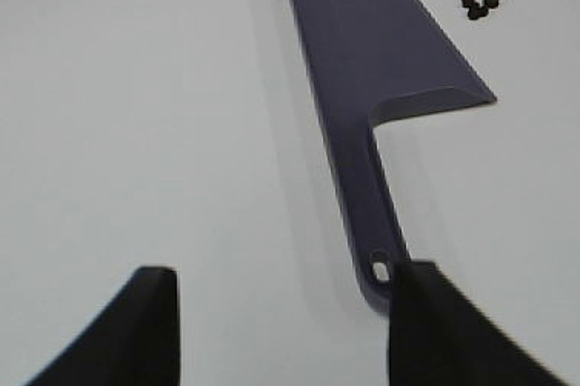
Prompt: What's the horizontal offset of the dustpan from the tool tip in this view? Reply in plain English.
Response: Centering the tool tip on the dustpan calls for a sideways translation of 7.2 cm to the right.

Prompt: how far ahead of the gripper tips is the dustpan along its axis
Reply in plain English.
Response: The gripper's remaining advance to be level with the dustpan is 40.3 cm.

